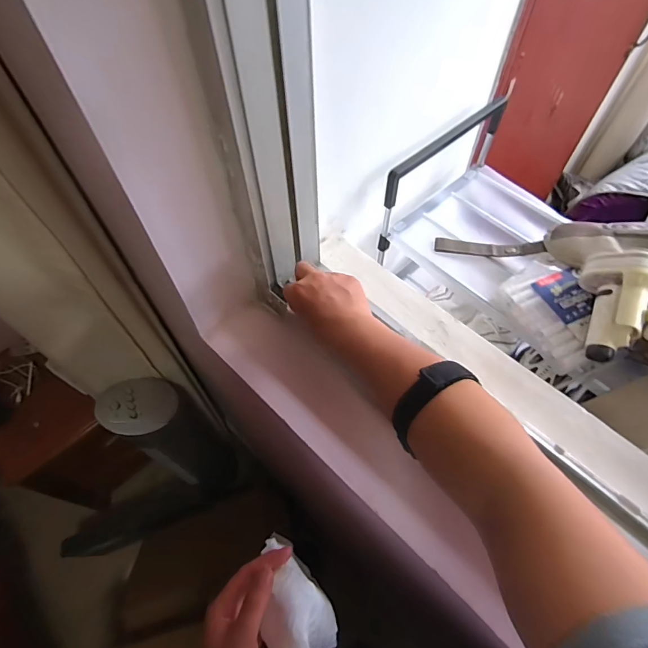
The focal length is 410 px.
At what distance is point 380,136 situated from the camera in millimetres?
630

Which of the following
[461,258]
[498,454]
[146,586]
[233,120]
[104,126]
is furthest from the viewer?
[146,586]

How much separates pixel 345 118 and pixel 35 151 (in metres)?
0.39

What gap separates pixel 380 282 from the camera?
613 mm

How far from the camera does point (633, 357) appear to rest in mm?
543

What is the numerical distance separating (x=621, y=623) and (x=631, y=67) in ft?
6.00

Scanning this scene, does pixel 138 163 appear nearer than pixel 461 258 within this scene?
Yes

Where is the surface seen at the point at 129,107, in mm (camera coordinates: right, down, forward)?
(-152, -170, 325)

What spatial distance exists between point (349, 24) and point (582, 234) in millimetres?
450

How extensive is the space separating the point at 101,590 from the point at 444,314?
132.3cm

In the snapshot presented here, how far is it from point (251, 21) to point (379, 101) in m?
0.34

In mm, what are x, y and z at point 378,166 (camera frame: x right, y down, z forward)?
(88, -250, 650)

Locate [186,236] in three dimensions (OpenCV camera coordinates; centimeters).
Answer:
(-14.7, -9.3, 43.9)

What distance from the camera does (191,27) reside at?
31.6 centimetres

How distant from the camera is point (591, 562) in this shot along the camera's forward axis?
0.22 metres

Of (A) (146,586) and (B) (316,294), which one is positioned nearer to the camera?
(B) (316,294)

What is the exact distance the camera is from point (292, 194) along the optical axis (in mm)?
459

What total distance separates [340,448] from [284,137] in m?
0.35

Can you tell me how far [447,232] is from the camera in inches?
28.38

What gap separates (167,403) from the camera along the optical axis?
0.81m

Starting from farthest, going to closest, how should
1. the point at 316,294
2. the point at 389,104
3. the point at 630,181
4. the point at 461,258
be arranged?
the point at 630,181
the point at 461,258
the point at 389,104
the point at 316,294

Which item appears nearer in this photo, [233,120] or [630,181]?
[233,120]

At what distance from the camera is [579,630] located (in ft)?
0.64
